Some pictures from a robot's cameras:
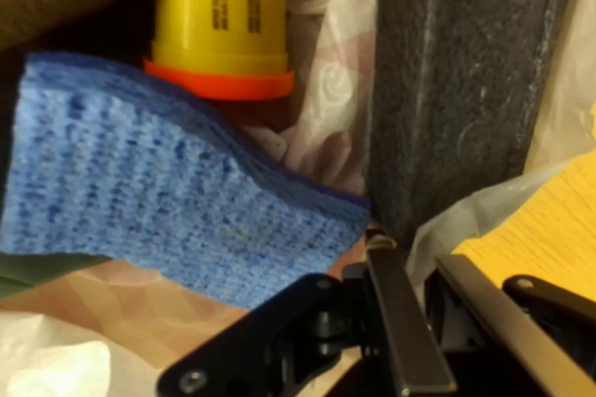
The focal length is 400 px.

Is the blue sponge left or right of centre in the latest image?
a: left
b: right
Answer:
a
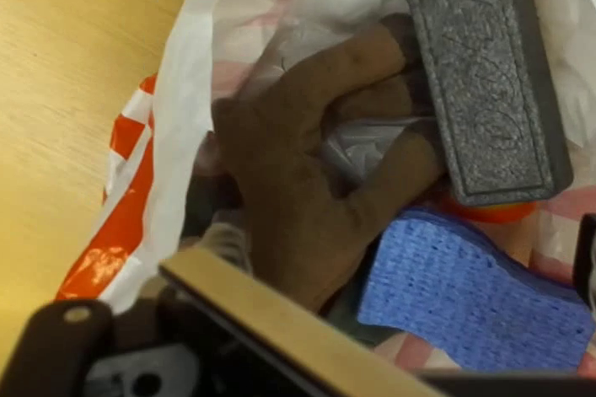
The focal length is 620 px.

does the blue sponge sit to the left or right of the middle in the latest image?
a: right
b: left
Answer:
a
